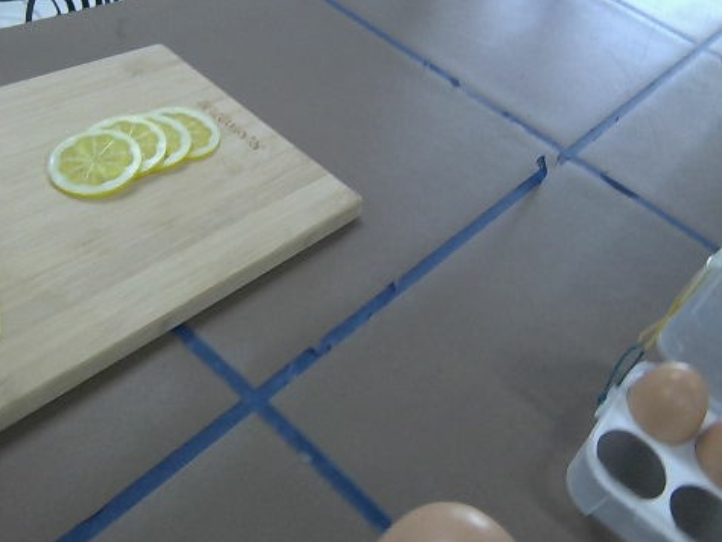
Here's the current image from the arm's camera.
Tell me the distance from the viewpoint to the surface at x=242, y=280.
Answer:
48.2cm or so.
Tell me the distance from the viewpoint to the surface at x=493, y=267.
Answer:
58.6cm or so.
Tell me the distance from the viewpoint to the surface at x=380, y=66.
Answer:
79.6cm or so.
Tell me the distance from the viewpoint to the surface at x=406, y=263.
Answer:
56.0cm or so.
